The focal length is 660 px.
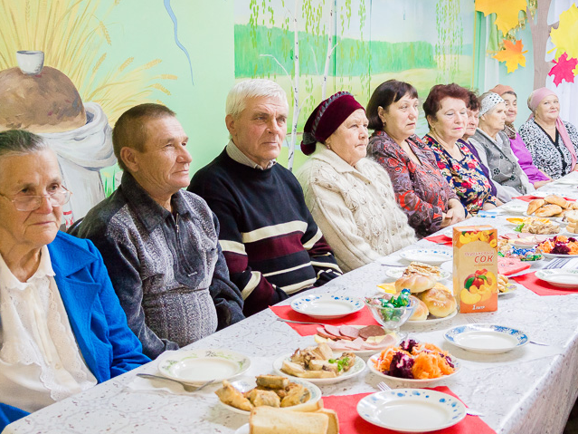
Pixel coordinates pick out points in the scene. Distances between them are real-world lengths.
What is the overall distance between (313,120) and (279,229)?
33.6 inches

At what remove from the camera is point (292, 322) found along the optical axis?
1783mm

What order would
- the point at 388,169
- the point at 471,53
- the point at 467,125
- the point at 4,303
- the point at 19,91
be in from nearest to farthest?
the point at 4,303 → the point at 19,91 → the point at 388,169 → the point at 467,125 → the point at 471,53

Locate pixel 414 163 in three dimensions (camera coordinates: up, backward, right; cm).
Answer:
(32, -399, 76)

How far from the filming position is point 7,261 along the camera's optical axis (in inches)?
64.1

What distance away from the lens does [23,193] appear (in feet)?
5.30

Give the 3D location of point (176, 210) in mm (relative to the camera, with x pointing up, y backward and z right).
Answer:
(21, -2205, -375)

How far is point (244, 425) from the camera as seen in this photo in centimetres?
113

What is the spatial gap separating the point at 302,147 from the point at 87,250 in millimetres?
1841

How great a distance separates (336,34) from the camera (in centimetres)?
430

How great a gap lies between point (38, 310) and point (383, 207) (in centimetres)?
211

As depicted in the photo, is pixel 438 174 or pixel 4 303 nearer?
pixel 4 303

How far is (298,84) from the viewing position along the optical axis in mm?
3940

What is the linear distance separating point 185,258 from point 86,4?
1108mm

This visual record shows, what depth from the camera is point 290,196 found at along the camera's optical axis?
2.88m

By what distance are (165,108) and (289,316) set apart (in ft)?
2.89

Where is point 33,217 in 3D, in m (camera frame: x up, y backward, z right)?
(0.00, -1.61, -0.62)

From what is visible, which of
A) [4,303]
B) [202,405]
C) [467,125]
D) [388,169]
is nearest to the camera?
[202,405]

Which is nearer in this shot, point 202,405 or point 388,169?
point 202,405

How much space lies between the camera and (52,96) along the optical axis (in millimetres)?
2429

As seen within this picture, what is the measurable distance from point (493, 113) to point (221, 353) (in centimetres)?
471

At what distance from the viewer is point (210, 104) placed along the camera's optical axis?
3.21 m

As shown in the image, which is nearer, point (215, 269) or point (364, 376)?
point (364, 376)
